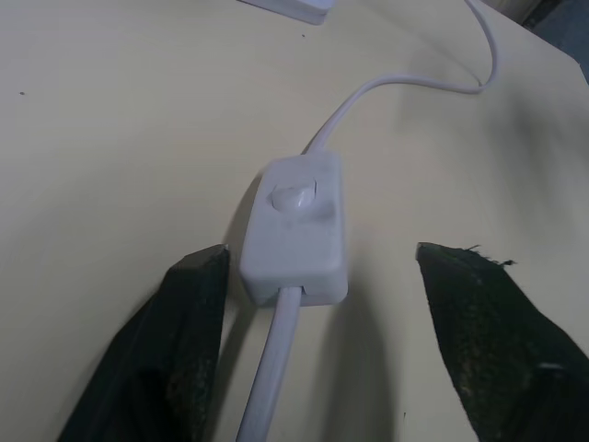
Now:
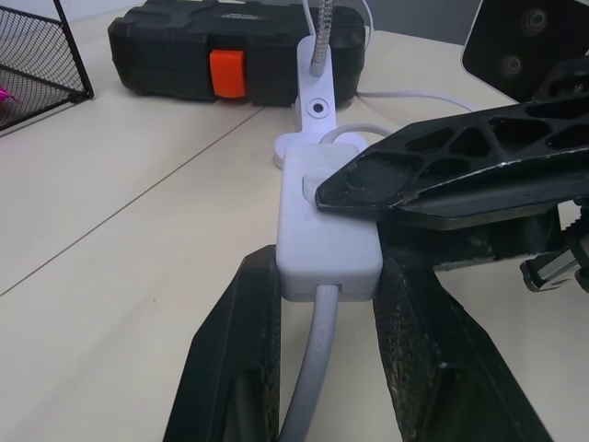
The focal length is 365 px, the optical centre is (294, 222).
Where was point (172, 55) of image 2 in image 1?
out of view
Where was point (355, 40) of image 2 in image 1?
out of view
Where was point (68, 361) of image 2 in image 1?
out of view
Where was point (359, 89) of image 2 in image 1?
out of view
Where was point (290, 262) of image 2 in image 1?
moved
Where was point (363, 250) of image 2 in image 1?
moved
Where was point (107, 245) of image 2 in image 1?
out of view
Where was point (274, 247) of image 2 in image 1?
on the gripper
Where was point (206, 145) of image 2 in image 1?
out of view
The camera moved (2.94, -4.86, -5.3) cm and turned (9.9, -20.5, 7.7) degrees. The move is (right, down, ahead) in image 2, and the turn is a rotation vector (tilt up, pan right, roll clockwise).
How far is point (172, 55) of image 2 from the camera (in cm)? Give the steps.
Same point in image 1: out of view, so can't triangulate
Estimated depth ≈ 34.9 cm
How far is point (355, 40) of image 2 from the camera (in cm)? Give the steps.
Same point in image 1: out of view, so can't triangulate
Estimated depth ≈ 33.4 cm
